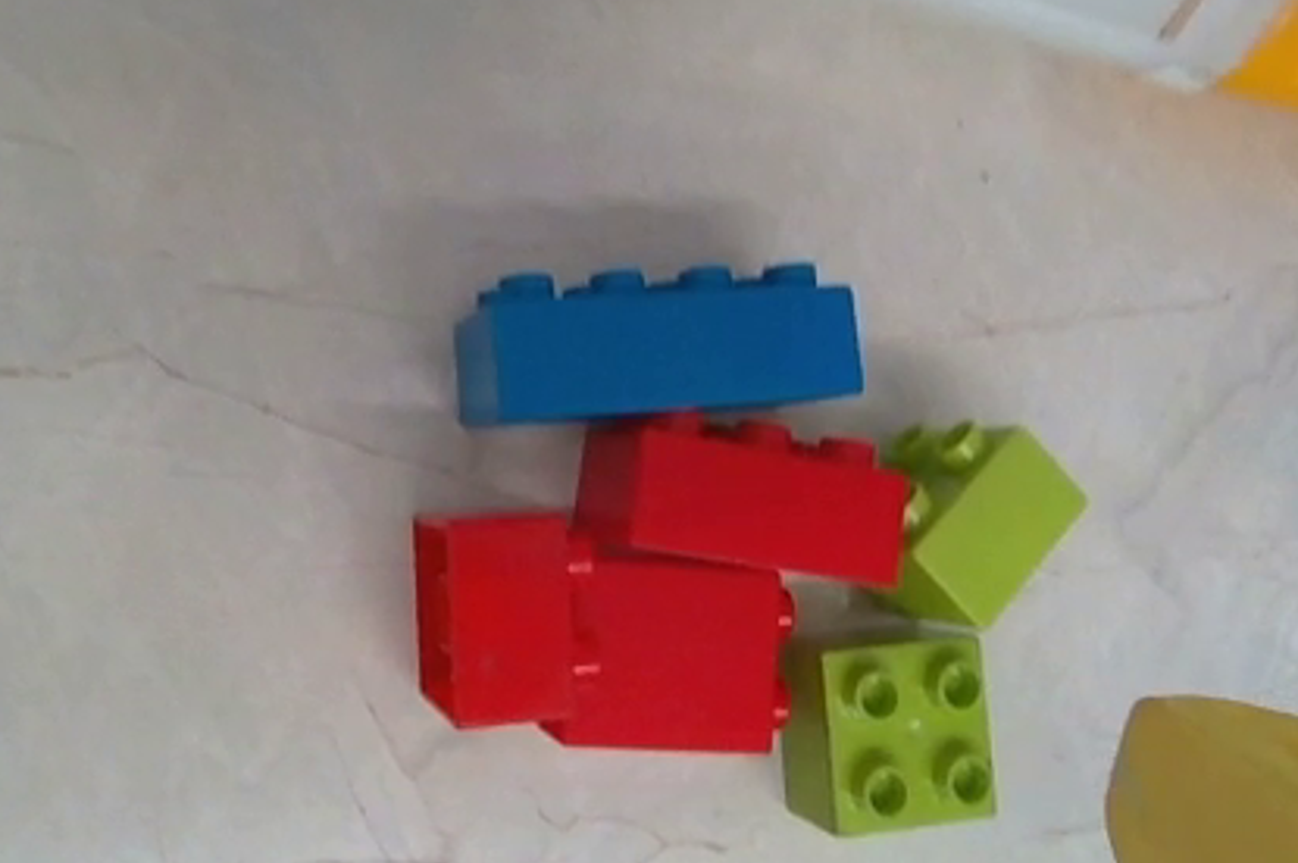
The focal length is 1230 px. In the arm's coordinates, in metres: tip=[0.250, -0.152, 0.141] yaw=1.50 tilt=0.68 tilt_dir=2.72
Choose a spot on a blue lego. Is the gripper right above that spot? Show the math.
Blue lego: at (661, 342)
Where the gripper would land: (310, 636)
Error right in the image ≈ 0.052 m
Error up in the image ≈ 0.048 m
Image right, in the arm's axes = (cos(yaw), sin(yaw)) = (cos(1.50), sin(1.50)) = (0.071, 0.997)
Image up, in the arm's axes = (-sin(yaw), cos(yaw)) = (-0.997, 0.071)
Move = error right * image right + error up * image up = 0.052 * (0.071, 0.997) + 0.048 * (-0.997, 0.071) = (-0.044, 0.055) m
Target = tip + move = (0.250, -0.152) + (-0.044, 0.055) = (0.206, -0.097) m
Length of the move = sqrt((-0.044)^2 + 0.055^2) = 0.070 m
Lined up (within 0.02 m)? 0.070 >= 0.02, so no
